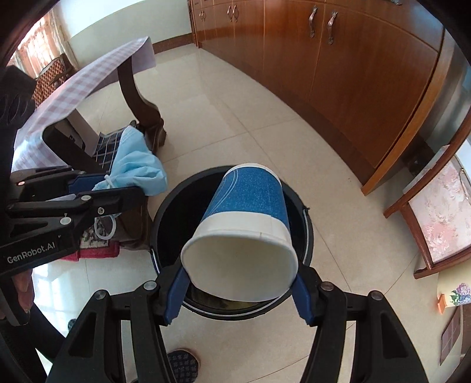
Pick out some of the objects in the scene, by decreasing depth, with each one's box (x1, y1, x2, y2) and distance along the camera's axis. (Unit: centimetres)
- wooden chair: [43, 56, 166, 250], 37.9 cm
- black bucket: [150, 166, 314, 320], 32.0 cm

